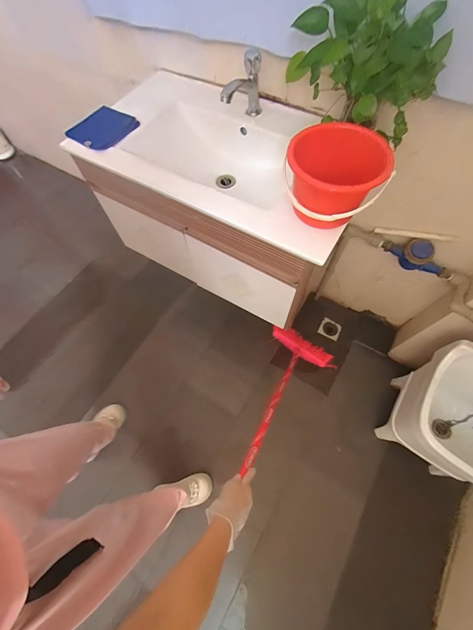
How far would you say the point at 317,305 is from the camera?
1463mm

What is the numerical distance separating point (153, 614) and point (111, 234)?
77.54 inches

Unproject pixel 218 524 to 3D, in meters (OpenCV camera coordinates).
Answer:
(-0.029, 0.341, 0.439)

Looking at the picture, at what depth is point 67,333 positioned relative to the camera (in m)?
2.136

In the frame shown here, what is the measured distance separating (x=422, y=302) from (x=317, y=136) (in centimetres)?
90.0

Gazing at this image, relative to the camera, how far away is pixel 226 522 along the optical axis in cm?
44.6

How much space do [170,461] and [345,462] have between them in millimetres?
780

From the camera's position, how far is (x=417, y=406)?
881mm

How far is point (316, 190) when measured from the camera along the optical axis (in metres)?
0.498

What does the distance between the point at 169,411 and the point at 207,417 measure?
0.658ft

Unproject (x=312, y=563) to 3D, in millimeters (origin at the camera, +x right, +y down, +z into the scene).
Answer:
(428, 1394, 1515)

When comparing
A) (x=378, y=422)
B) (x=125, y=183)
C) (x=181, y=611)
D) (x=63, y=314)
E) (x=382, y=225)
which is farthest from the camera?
(x=63, y=314)

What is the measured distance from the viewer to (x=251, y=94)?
0.742 meters

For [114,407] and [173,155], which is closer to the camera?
[173,155]

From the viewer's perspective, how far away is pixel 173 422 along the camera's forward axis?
134.6 centimetres

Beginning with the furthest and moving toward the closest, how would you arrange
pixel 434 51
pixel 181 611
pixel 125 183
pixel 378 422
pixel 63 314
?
1. pixel 63 314
2. pixel 378 422
3. pixel 125 183
4. pixel 434 51
5. pixel 181 611

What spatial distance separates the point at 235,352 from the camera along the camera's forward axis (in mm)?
1443

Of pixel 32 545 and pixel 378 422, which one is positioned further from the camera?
pixel 378 422

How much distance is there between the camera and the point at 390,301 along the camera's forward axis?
1219 millimetres

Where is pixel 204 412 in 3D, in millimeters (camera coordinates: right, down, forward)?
(-164, 494, 1363)

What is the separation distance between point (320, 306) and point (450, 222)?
718 mm

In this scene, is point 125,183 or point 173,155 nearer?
point 125,183

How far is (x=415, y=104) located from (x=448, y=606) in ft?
5.032
